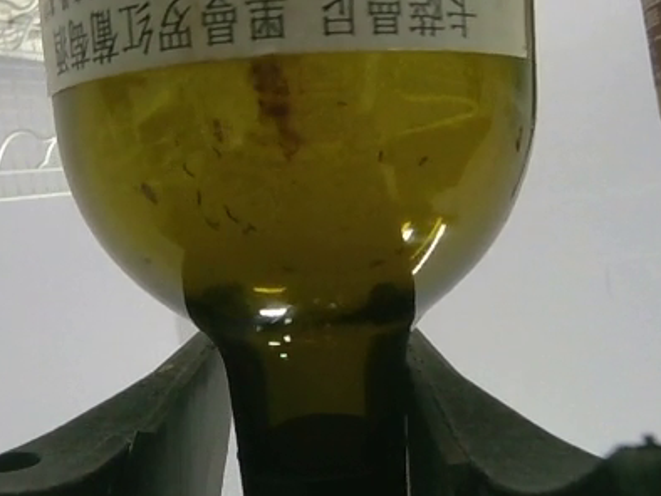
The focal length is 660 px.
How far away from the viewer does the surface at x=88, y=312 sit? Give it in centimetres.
It's 75.3 centimetres away.

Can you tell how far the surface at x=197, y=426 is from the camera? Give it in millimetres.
The camera is 102 millimetres from the surface at x=197, y=426.

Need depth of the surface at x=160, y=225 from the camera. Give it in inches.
The camera is 3.4 inches from the surface at x=160, y=225.

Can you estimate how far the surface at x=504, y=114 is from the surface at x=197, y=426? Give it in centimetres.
About 6.4 centimetres, straight-line.

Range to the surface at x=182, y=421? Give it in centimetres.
Close to 9.2 centimetres.

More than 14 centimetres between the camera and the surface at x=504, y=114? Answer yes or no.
no

